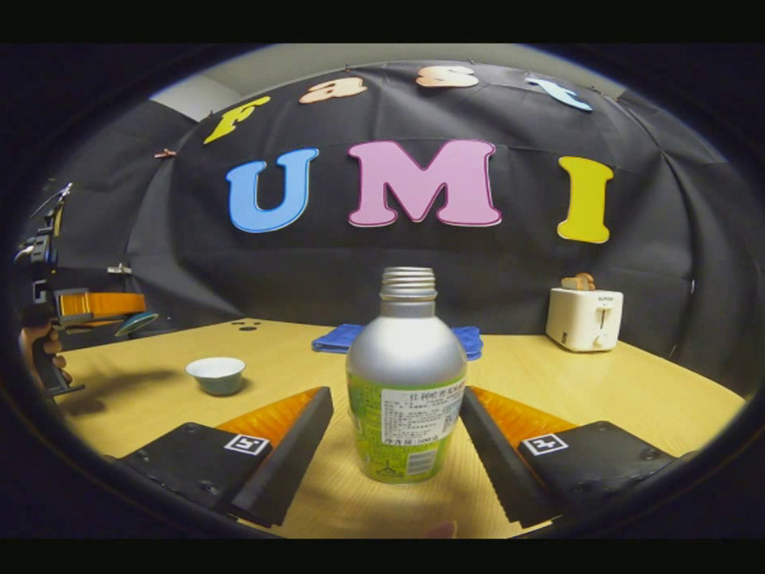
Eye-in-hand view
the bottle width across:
6 centimetres
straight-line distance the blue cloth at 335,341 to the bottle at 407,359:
41 centimetres
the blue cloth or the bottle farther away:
the blue cloth
